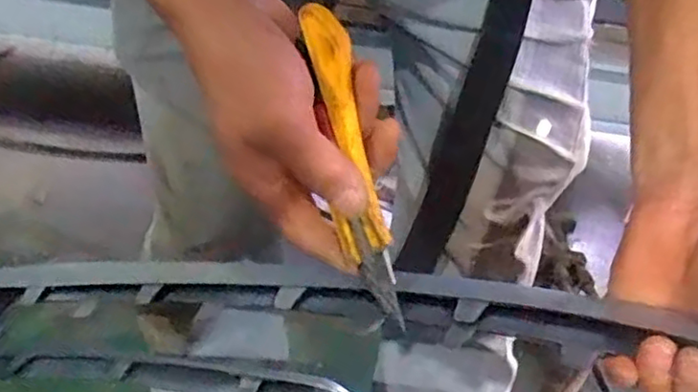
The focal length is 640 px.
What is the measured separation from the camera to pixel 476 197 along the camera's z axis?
1.604ft

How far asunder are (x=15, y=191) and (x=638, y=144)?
1491mm

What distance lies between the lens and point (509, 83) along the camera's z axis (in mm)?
469

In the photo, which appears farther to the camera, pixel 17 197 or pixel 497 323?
pixel 17 197

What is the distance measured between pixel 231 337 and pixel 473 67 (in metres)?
0.305

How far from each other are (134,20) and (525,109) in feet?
0.959

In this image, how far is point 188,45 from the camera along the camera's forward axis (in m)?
0.307

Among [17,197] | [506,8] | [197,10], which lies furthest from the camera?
[17,197]

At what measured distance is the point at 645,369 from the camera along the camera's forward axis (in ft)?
0.889

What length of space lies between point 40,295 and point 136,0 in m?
0.235

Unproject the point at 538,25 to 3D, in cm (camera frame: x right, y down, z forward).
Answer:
(13.9, -12.4, 46.6)

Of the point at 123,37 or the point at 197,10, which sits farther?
the point at 123,37

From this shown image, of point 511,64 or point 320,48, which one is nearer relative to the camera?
point 320,48

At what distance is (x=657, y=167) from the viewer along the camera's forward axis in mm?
307

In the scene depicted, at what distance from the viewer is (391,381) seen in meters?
0.592

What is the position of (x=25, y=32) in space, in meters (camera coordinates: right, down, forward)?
(-0.554, -0.281, 1.125)

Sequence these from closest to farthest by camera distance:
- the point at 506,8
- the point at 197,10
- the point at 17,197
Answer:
the point at 197,10 → the point at 506,8 → the point at 17,197

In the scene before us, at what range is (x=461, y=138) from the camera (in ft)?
1.562

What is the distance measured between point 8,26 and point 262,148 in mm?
1027

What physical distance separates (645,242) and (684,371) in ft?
0.218

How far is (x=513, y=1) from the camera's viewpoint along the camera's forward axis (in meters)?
0.453

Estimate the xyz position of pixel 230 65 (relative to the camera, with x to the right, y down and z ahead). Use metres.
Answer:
(-0.055, -0.061, 0.302)

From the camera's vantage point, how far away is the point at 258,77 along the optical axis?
0.304 metres
